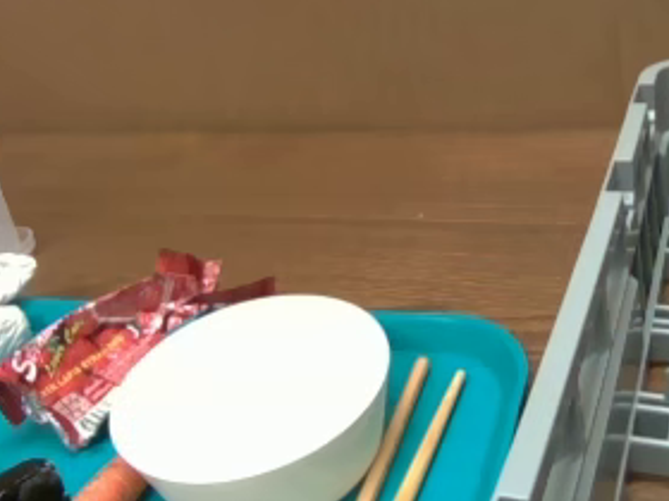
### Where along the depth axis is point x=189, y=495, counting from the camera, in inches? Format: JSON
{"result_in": 12.0}

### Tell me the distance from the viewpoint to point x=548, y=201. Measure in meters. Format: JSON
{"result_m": 0.519}

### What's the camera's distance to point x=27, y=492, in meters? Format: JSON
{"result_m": 0.092}

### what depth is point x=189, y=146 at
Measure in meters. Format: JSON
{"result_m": 0.768}

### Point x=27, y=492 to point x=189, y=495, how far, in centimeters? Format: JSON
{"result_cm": 22.2}

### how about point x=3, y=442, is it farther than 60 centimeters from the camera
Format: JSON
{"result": false}

